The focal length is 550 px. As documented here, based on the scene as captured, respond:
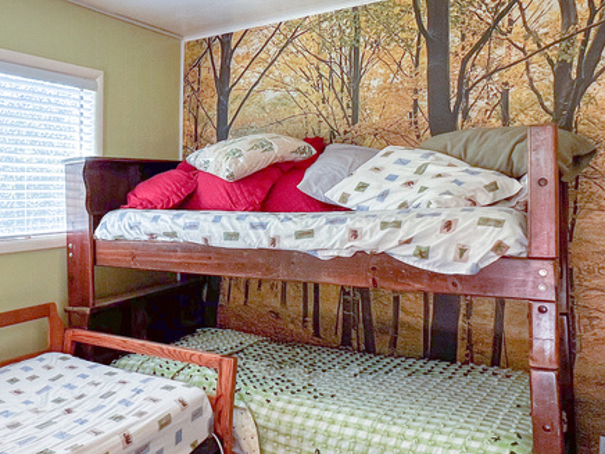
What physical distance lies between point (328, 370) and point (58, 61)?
7.17 feet

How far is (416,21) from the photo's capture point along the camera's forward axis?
3.33 meters

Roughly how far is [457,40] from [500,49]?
21 centimetres

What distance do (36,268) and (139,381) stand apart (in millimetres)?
901

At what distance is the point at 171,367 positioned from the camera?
9.09 ft

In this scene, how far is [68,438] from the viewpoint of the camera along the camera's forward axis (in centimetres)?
177

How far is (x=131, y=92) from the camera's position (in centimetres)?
341

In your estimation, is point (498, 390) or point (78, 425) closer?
point (78, 425)

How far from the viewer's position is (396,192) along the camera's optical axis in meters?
2.29

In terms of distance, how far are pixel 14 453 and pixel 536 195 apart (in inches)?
73.2

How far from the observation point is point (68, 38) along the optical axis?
2.87 metres

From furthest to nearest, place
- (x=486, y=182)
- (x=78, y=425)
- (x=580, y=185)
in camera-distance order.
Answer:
(x=580, y=185) → (x=486, y=182) → (x=78, y=425)

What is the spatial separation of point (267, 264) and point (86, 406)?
0.93 metres

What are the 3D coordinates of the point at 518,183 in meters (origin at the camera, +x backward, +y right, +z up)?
(-2.29, 0.72, 0.17)

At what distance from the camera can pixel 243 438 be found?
2.45 metres

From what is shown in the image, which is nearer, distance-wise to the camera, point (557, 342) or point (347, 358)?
point (557, 342)

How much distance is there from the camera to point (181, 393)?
228 centimetres

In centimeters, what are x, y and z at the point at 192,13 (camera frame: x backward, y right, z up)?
(-338, -72, 137)

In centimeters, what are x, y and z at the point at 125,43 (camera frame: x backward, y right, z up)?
(-333, -115, 119)

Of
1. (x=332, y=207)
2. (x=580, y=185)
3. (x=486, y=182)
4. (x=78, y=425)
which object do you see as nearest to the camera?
(x=78, y=425)

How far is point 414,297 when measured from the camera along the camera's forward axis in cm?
341

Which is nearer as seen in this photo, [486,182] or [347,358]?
[486,182]

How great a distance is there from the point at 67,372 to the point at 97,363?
0.29 metres
